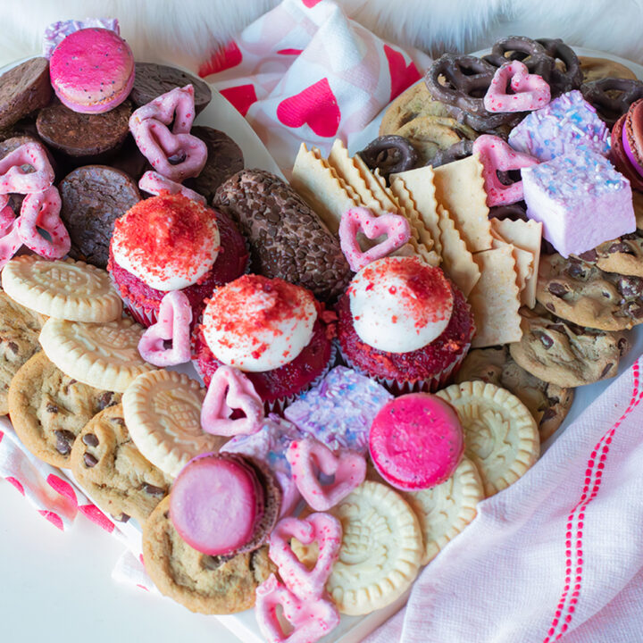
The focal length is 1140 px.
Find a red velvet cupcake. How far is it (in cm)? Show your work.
Location: (173, 254)
Endpoints: (109, 271), (241, 237)
Size in the image = √((241 − 109)² + (271 − 237)²) = 136 px
Real size ≈ 6.6 cm
Depth = focal length × real size / size in the image = 1140 × 6.6 / 136 = 55.3 cm
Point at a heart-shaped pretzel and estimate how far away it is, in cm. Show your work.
Location: (306, 536)
Endpoints: (298, 597), (313, 513)
Size in the image = √((313 − 298)² + (597 − 513)²) = 85 px
Real size ≈ 3.8 cm
Depth = focal length × real size / size in the image = 1140 × 3.8 / 85 = 51.0 cm
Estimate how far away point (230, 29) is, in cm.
74.5
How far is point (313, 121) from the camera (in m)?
0.730
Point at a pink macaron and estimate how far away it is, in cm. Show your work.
Location: (416, 441)
Endpoints: (399, 488), (432, 396)
Size in the image = √((432 − 399)² + (488 − 396)²) = 98 px
Real size ≈ 4.5 cm
Depth = focal length × real size / size in the image = 1140 × 4.5 / 98 = 52.3 cm
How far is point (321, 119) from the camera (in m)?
0.727
